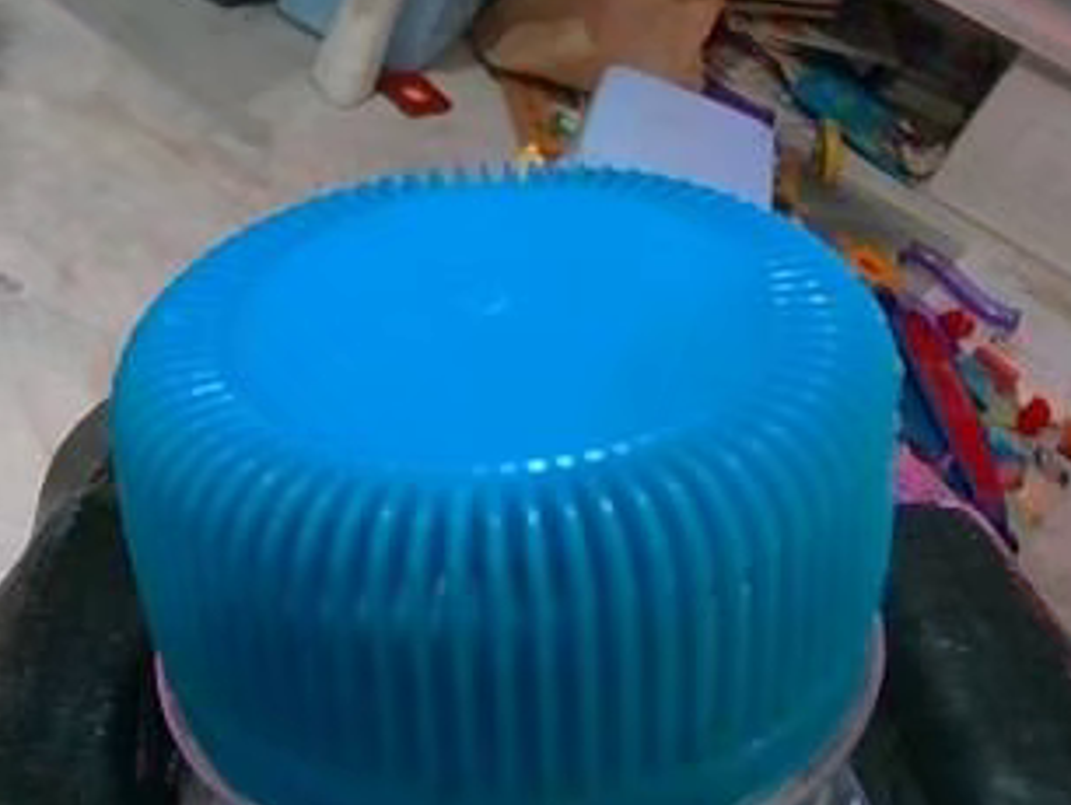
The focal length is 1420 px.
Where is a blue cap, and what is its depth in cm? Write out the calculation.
Position in the image: (456, 386)
Endpoints: (127, 523), (890, 523)
Size in pixels = 890 - 127 = 763 px
True size: about 3.4 cm
Distance from the camera = focal length * true size / size in pixels = 1420 * 3.4 / 763 = 6.3 cm
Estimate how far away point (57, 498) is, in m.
0.079
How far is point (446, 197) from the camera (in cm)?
7.3
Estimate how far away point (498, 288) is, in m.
0.066
